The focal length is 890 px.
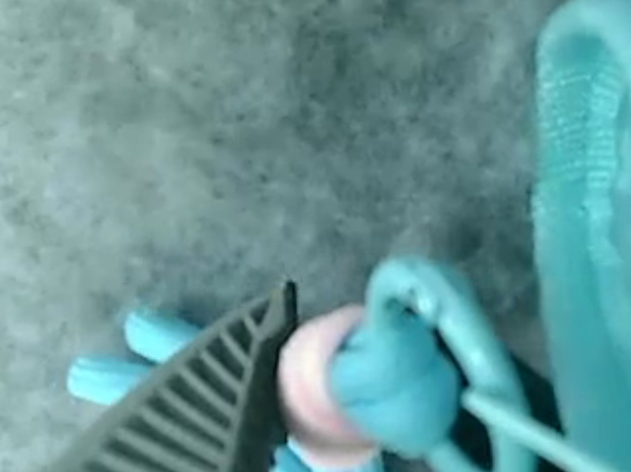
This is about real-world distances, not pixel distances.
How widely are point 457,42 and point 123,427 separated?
0.07 meters

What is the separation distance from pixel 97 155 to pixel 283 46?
0.102 ft

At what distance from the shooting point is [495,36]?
115 millimetres

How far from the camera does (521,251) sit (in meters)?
0.12

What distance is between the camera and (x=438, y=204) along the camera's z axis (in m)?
0.12

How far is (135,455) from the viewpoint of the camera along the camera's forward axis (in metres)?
0.11

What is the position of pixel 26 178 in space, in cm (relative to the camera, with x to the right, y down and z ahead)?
(-4.1, -0.8, 13.3)

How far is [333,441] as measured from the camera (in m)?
0.13

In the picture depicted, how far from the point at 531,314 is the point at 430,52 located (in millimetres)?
41

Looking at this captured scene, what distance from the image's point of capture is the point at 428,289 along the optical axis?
0.384ft

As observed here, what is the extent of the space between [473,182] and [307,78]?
0.03 metres

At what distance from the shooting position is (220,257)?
133mm

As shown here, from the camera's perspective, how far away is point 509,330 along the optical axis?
0.13 metres

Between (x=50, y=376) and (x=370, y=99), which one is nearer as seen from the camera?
(x=370, y=99)

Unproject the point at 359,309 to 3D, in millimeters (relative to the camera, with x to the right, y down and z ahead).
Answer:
(6, 10, 126)

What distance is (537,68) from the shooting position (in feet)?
0.38

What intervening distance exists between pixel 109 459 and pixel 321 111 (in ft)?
0.17

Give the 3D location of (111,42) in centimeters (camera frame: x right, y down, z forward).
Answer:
(-2.7, -2.6, 12.4)

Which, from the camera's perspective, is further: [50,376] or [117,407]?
[50,376]
